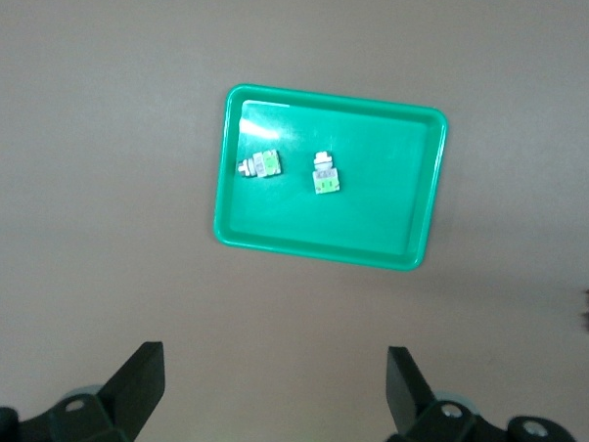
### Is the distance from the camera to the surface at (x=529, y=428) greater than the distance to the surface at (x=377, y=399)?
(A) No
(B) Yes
(A)

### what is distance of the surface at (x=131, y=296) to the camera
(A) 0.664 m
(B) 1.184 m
(A)

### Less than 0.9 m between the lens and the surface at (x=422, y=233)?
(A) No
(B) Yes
(B)

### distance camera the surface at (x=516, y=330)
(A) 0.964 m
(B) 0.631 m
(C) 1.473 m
(B)

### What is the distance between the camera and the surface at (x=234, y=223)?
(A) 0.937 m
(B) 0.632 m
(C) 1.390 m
(B)

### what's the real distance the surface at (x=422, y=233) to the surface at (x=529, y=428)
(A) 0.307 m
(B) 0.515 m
(B)

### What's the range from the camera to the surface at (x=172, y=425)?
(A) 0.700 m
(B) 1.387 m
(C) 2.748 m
(A)

